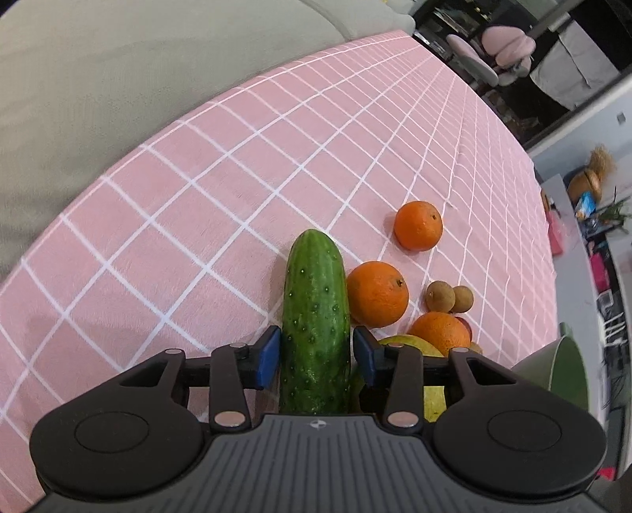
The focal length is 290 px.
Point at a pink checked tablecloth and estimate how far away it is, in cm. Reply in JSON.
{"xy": [237, 158], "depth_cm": 20.0}
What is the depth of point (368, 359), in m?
0.11
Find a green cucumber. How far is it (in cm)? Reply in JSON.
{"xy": [316, 316], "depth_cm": 14.3}
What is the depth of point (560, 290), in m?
1.41
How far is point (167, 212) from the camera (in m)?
0.16
